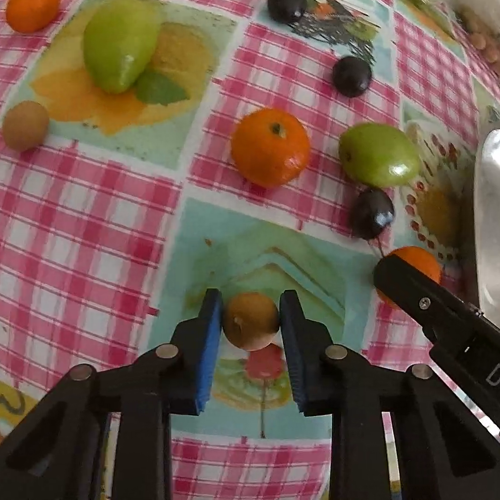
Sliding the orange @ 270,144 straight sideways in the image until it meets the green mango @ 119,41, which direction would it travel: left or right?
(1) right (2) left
2
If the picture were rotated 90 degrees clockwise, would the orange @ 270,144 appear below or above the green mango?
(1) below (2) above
1
